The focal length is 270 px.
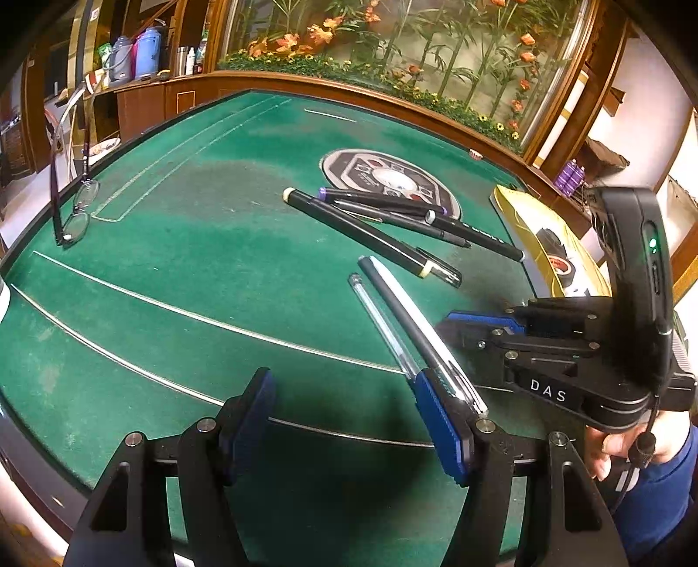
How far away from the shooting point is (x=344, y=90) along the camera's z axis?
0.97 metres

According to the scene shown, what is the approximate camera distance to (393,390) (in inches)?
5.99

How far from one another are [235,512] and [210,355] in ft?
0.28

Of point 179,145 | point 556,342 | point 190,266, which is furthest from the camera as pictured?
point 179,145

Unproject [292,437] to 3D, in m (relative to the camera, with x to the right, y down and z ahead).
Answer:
(-0.027, 0.070, 0.122)

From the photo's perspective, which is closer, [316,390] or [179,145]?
[316,390]

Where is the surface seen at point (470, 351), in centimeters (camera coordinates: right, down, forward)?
(9.5, 3.8, 18.5)

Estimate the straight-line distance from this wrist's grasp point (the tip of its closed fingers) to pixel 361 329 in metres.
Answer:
0.05

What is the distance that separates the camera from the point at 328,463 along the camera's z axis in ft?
0.39

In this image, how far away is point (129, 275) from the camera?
0.485 feet

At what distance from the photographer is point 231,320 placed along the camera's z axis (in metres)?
0.15

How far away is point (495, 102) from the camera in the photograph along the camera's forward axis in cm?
96.1

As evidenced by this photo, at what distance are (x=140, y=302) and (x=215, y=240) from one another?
3.00 inches

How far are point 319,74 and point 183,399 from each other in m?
1.44

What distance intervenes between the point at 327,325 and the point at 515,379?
114 millimetres

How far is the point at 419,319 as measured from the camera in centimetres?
18.0

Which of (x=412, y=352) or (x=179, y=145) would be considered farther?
(x=179, y=145)

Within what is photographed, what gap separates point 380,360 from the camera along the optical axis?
162 millimetres

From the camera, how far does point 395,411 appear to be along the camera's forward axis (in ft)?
0.47

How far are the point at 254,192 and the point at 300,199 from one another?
5.1 cm

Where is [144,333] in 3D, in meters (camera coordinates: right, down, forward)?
(-0.123, 0.020, 0.129)

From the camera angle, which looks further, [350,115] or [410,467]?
[350,115]

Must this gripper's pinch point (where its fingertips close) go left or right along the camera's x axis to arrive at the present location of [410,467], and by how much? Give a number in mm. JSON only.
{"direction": "right", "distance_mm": 37}

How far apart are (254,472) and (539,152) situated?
173.0 centimetres

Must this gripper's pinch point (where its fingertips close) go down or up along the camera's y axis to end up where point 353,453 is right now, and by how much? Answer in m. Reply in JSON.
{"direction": "down", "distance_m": 0.045}

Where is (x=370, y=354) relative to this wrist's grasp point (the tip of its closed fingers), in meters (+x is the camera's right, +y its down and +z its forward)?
(0.016, -0.002, 0.033)

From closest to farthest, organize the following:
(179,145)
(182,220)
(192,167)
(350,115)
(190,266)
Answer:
1. (190,266)
2. (182,220)
3. (192,167)
4. (179,145)
5. (350,115)
